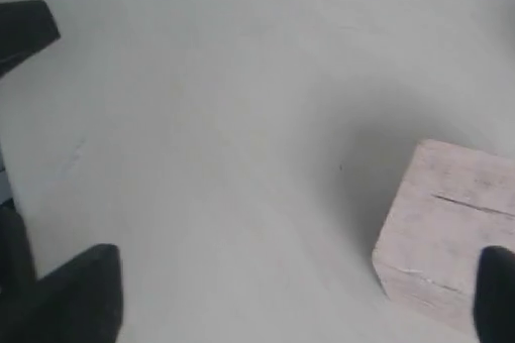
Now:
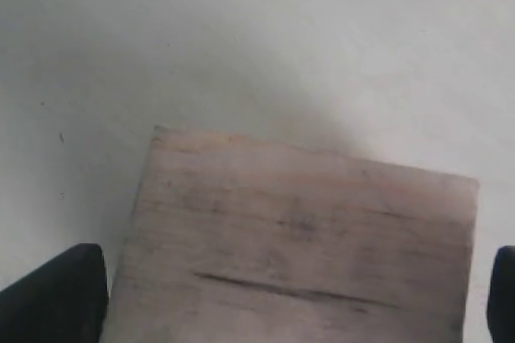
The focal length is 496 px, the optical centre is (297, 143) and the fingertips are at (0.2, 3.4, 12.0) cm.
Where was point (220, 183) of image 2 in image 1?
[448, 162]
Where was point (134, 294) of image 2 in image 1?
[404, 199]
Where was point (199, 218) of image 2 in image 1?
[437, 174]
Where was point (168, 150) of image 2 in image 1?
[425, 148]
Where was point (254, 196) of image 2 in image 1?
[464, 169]
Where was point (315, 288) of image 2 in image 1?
[489, 207]
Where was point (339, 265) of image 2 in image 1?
[502, 200]
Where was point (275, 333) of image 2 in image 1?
[467, 222]
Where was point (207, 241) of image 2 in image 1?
[440, 184]
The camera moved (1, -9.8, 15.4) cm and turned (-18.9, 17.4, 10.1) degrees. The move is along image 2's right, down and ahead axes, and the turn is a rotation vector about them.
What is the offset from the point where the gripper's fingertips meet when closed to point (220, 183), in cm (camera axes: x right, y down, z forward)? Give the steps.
Same point in image 1: (448, 162)
Lens distortion: small
Corrected for the turn = (448, 162) rotated by (18.9, -17.4, -10.1) degrees = (282, -17)
Disparity in y = -17 - 183 = -200 px
Pixels from centre = -17 - 143 = -160 px
Depth = (focal length * move down - pixels from centre * move ahead) / disparity = (496 * (-9.8) - (-160) * 15.4) / (-200) = (-4860.8 - (-2464)) / (-200) = -2396.8 / (-200) = 12.0 cm
Right of the camera = (x - centre x) * depth / focal length = (220 - 297) * 12.0 / 496 = -1.9 cm
Down from the camera = (y - centre y) * depth / focal length = (183 - 143) * 12.0 / 496 = 1.0 cm
Offset = (right, down, depth) - fingertips = (-1.9, 1.0, 12.0) - (0.2, 3.4, 12.0) = (-2.1, -2.4, 0.0) cm
Between the fingers? no
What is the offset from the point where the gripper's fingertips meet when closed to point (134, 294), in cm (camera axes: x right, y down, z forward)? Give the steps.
Same point in image 1: (404, 199)
Lens distortion: small
Corrected for the turn = (404, 199) rotated by (18.9, -17.4, -10.1) degrees = (245, 27)
Disparity in y = 27 - 294 = -267 px
Pixels from centre = 27 - 143 = -116 px
Depth = (focal length * move down - pixels from centre * move ahead) / disparity = (496 * (-9.8) - (-116) * 15.4) / (-267) = (-4860.8 - (-1786.4)) / (-267) = -3074.4 / (-267) = 11.5 cm
Right of the camera = (x - centre x) * depth / focal length = (134 - 297) * 11.5 / 496 = -3.8 cm
Down from the camera = (y - centre y) * depth / focal length = (294 - 143) * 11.5 / 496 = 3.5 cm
Offset = (right, down, depth) - fingertips = (-3.8, 3.5, 11.5) - (0.2, 3.4, 12.0) = (-4.0, 0.1, -0.5) cm
Between the fingers? maybe
